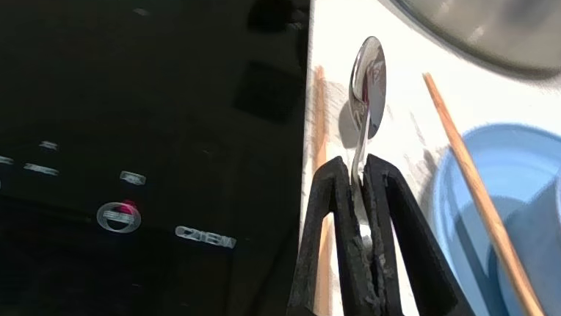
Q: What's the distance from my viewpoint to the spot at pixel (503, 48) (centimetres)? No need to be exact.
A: About 36 cm.
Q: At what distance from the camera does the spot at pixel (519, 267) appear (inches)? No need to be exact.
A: Estimated at 7 in.
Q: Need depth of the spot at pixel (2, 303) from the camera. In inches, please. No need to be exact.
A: Around 6 in.
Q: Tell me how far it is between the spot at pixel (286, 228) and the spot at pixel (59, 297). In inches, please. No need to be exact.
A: That's roughly 3 in.
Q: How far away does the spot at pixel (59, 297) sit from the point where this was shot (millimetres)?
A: 159 mm or so.
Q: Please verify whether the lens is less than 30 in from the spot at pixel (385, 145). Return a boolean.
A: true
